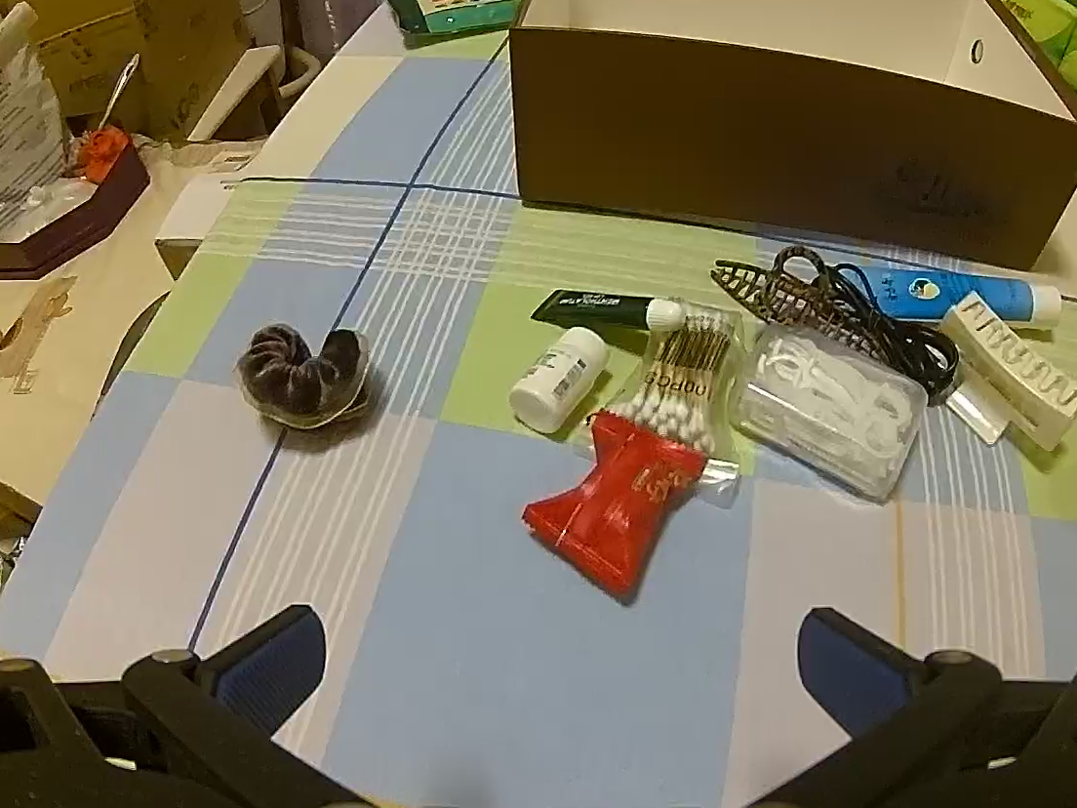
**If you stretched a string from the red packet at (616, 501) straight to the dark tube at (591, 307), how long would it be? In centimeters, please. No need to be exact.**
Approximately 12 centimeters

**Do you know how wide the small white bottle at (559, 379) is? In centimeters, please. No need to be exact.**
Approximately 3 centimeters

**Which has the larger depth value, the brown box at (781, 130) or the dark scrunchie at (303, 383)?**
The brown box

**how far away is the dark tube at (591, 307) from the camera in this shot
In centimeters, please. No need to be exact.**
Approximately 36 centimeters

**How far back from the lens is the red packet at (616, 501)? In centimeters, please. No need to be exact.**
Approximately 28 centimeters

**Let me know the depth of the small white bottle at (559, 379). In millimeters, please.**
Approximately 320 millimeters

